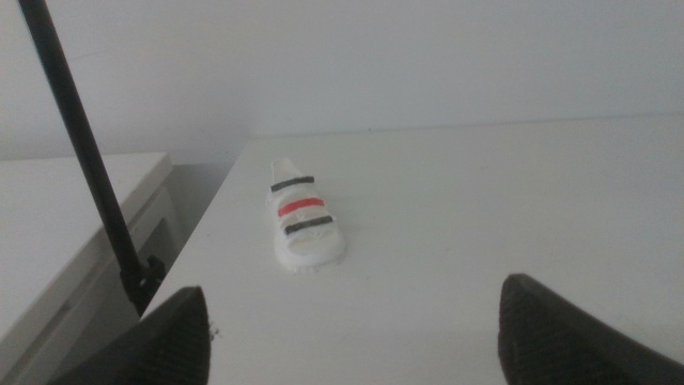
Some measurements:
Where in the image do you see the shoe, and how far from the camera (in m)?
(302, 214), 0.411 meters

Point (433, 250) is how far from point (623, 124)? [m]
0.344 meters

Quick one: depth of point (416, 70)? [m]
0.597 meters

